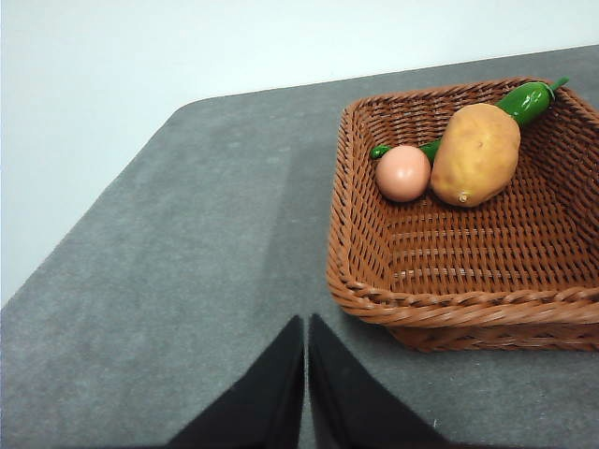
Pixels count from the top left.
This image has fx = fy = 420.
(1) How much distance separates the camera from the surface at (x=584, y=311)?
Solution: 7.0 inches
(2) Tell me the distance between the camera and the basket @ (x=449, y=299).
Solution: 7.5 inches
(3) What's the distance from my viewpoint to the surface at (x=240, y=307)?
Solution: 11.6 inches
